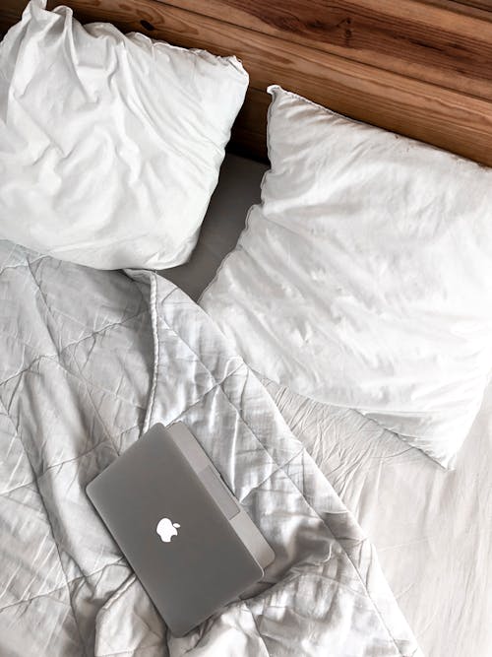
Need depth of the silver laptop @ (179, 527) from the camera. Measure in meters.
1.81

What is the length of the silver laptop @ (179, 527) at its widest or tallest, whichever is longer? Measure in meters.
0.31

